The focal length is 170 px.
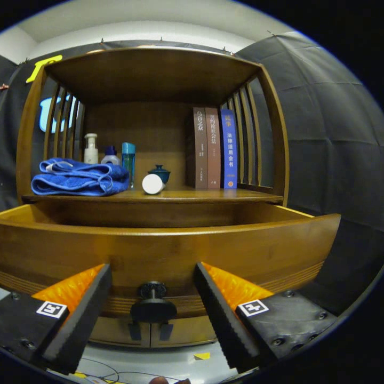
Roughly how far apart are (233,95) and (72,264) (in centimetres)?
65.9

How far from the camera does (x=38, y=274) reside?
0.397 ft

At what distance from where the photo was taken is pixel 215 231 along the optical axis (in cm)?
16.1

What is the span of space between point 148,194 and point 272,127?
0.328 metres

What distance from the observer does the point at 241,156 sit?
508mm

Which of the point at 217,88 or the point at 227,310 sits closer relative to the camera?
the point at 227,310

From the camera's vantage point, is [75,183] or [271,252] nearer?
[271,252]

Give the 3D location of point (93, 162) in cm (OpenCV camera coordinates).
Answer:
(-28.4, -10.6, 44.8)

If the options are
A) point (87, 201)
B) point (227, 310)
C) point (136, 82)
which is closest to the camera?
point (227, 310)

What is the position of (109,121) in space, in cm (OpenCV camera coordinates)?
(-29.4, -31.4, 55.7)

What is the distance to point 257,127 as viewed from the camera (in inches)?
16.42

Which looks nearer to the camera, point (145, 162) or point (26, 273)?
point (26, 273)

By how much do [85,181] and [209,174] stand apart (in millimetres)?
325

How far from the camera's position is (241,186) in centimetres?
51.4

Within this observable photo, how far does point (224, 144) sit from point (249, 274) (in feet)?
1.296

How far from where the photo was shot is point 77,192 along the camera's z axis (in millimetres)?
259

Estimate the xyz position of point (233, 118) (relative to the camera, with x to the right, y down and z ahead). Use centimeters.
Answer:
(13.5, -25.0, 47.6)

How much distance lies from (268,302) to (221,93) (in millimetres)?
651

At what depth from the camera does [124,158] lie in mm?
463

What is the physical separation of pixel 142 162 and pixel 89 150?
205 mm

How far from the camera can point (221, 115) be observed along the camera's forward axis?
0.470 metres

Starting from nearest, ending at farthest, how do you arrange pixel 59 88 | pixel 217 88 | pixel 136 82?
pixel 59 88, pixel 136 82, pixel 217 88

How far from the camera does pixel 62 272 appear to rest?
0.129 meters
